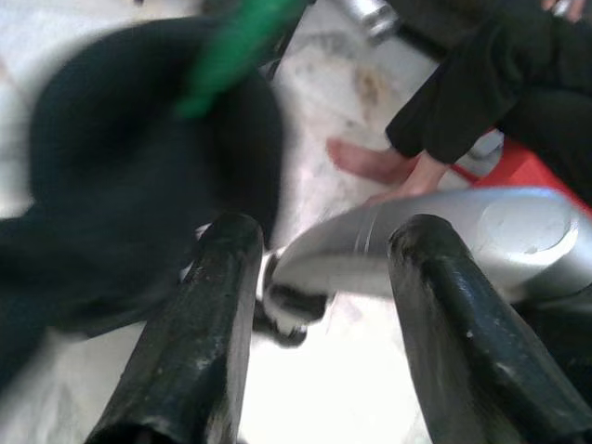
Looking at this photo, what's the depth of the spot at pixel <525, 167>? (in cm) Number only. 86.2
I'm checking: the spot at pixel <507, 114> further than 50 cm from the camera? Yes.
Find the distance between the spot at pixel <282, 289> and the camera. (in cm) Number only. 47.6
